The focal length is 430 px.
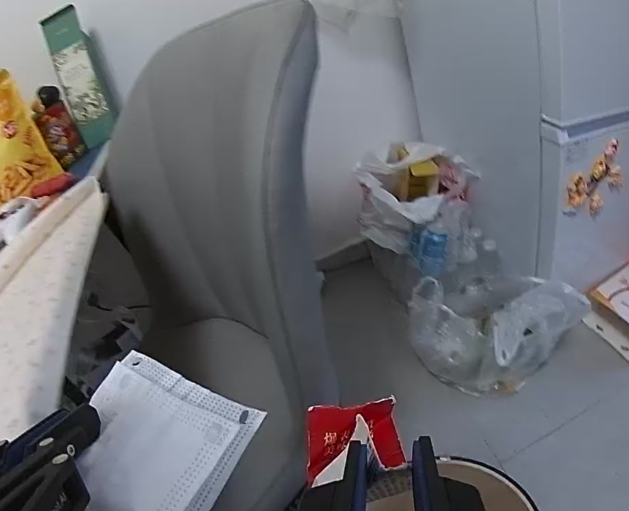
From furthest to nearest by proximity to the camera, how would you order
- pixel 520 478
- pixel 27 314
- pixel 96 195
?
pixel 520 478
pixel 96 195
pixel 27 314

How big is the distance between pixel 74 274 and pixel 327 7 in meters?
0.855

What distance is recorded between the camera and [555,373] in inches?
34.55

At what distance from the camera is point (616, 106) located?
0.647m

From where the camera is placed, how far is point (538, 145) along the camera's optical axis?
2.361 feet

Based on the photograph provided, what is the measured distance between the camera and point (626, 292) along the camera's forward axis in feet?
2.836

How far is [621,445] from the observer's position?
675 millimetres

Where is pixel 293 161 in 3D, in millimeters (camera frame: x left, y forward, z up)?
(19, 347, 79)

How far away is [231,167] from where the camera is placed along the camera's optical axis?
1.659 feet

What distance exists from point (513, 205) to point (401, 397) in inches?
20.82

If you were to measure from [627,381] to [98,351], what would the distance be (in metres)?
1.430

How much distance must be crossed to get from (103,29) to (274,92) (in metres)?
0.787

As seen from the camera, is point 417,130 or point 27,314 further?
point 417,130

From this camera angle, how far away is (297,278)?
378mm

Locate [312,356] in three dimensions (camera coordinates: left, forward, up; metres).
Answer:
(0.003, 0.427, -0.103)

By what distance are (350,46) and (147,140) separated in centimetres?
64.3

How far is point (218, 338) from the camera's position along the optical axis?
678 mm

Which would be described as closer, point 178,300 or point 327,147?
point 178,300

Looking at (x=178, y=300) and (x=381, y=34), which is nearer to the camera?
(x=178, y=300)

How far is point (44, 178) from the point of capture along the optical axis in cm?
75.7

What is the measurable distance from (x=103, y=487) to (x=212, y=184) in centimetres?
46.0

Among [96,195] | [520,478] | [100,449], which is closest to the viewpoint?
[100,449]

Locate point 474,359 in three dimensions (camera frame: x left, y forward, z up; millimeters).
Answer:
(-349, 858, -223)
